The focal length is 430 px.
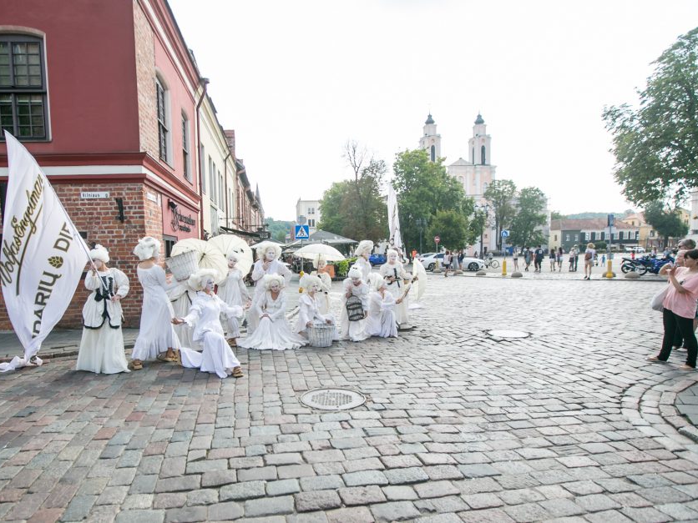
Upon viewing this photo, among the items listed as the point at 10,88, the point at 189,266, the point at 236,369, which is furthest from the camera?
the point at 10,88

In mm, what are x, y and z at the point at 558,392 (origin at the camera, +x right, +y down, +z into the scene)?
(2468, 1540, 5022)

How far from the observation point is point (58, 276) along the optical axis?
19.1 feet

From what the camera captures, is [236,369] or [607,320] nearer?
[236,369]

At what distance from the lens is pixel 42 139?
8804 mm

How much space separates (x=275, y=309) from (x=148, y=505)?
4.94 m

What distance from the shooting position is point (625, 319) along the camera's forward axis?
9.71 m

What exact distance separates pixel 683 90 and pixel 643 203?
652 cm

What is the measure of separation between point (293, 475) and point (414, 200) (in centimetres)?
4894

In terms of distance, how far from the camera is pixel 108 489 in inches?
123

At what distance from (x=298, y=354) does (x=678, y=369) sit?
549cm

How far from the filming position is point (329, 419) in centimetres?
429

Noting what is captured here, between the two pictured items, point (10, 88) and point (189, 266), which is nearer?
point (189, 266)

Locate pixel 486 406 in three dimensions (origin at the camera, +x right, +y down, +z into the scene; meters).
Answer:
(1.48, 1.56, 4.61)

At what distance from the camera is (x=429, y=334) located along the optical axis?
8501 millimetres

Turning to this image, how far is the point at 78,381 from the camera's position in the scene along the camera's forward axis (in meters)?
5.68

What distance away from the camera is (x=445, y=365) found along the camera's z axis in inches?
245

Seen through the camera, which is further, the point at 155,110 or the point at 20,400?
the point at 155,110

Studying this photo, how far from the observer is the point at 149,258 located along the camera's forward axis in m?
6.51

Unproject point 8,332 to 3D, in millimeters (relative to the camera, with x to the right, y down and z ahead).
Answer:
(-6691, 1398, 8634)

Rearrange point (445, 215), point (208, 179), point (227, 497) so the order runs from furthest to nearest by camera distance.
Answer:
point (445, 215)
point (208, 179)
point (227, 497)

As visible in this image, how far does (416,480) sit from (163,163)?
31.7ft

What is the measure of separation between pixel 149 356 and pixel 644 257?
955 inches
